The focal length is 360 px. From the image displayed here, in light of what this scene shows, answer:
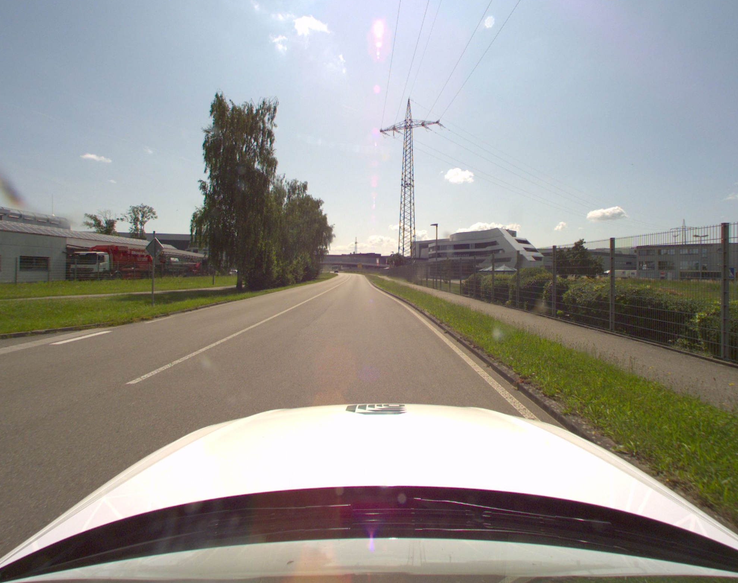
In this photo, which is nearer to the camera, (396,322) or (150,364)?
(150,364)

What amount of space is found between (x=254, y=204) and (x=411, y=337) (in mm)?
20958

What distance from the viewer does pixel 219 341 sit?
26.6ft

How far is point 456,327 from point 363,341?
2.28 meters

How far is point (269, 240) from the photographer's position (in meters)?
28.4

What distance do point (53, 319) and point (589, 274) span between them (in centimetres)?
1583

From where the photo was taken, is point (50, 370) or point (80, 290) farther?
point (80, 290)

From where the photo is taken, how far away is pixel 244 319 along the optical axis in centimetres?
1192

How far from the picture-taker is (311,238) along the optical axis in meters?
48.2

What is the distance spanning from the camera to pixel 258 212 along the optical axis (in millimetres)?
26219

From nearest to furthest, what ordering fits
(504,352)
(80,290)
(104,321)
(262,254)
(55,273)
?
1. (504,352)
2. (104,321)
3. (80,290)
4. (262,254)
5. (55,273)

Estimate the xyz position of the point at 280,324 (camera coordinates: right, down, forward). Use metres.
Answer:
(-2.61, 0.93, 10.67)

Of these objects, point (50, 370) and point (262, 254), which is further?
point (262, 254)

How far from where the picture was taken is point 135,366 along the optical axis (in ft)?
20.0

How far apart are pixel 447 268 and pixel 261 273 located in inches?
615

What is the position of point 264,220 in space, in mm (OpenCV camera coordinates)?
(-8091, -5434, 27495)

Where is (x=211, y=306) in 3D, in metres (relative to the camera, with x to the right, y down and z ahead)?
(-6.99, 0.64, 16.10)

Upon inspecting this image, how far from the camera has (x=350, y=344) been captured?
24.7 feet

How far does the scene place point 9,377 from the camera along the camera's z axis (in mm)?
5591

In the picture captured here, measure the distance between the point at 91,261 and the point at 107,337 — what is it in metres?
29.6

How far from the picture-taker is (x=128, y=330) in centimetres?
1001

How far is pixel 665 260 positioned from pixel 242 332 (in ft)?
30.1

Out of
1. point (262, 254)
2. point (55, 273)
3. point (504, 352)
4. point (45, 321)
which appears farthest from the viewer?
point (55, 273)
